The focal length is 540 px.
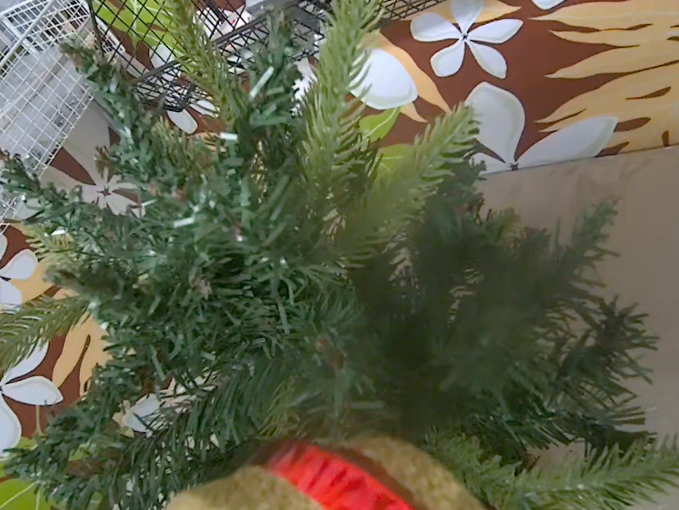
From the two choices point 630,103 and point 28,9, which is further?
point 28,9

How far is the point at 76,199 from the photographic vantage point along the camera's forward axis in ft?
0.682

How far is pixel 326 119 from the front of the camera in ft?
0.586

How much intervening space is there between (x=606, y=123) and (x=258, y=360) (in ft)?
1.507

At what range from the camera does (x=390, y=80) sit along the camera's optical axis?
0.577m

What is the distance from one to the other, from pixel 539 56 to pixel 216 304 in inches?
17.31

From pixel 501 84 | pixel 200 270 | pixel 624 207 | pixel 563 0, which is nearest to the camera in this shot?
pixel 200 270

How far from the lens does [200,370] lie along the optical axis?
20.6 centimetres

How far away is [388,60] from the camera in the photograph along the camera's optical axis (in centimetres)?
55.8

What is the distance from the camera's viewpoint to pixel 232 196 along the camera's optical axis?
0.142m

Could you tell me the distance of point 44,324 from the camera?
0.217 metres

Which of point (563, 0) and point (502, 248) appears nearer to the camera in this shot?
point (502, 248)

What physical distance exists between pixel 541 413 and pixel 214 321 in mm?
150

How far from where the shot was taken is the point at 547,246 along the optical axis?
0.720 ft

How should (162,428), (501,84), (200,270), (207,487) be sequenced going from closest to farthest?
(207,487) < (200,270) < (162,428) < (501,84)

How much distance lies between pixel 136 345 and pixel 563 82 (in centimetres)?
46.6

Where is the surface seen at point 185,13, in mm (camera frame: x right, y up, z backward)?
(-63, 92, -219)

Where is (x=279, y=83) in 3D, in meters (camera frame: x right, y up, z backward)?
(-0.020, 0.052, -0.174)

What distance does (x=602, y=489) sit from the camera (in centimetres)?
21.8

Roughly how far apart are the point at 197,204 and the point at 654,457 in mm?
199

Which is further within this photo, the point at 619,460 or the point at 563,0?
the point at 563,0

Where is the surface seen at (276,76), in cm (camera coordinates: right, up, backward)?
(-2.1, 5.4, -17.5)
